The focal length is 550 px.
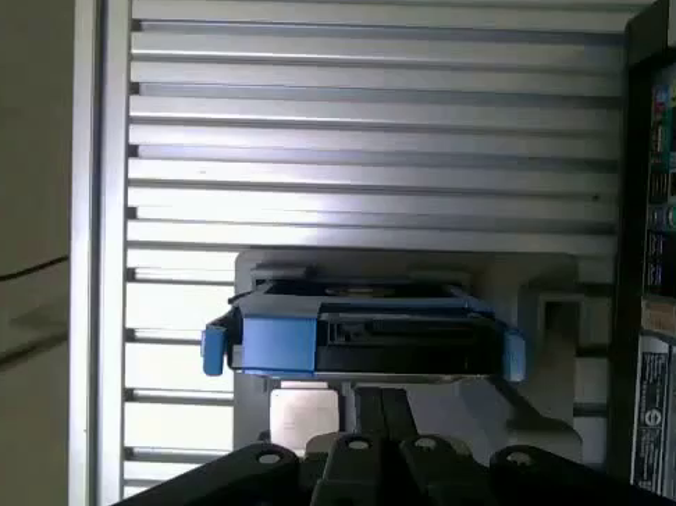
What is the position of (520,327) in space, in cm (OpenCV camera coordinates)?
(11.2, 4.5, 33.5)

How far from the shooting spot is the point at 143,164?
1.140ft

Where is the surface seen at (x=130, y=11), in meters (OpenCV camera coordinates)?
(-0.132, -0.153, 0.345)

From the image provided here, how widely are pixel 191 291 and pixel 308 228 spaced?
0.276 feet

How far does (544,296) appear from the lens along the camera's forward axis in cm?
30.8

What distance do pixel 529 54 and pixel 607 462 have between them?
26.0cm

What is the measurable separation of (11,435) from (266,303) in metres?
1.204

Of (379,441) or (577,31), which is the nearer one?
(379,441)

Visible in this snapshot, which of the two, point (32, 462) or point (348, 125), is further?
point (32, 462)

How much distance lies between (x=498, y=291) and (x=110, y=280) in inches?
9.65

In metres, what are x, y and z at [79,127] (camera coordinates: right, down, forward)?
(-0.162, -0.079, 0.343)

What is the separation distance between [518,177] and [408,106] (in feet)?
0.269

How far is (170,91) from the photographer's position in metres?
0.347

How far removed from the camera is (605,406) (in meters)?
0.349

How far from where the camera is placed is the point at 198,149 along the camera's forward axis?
346 mm

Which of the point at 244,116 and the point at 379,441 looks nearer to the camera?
the point at 379,441

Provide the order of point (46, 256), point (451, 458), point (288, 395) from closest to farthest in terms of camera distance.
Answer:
point (451, 458) → point (288, 395) → point (46, 256)

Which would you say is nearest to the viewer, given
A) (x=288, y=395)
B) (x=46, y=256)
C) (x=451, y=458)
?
(x=451, y=458)

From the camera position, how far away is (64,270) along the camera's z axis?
45.38 inches

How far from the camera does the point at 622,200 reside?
33.9cm

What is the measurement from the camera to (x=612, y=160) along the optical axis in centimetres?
34.2

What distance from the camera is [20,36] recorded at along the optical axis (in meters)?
1.134

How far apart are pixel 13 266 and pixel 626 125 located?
1.196m
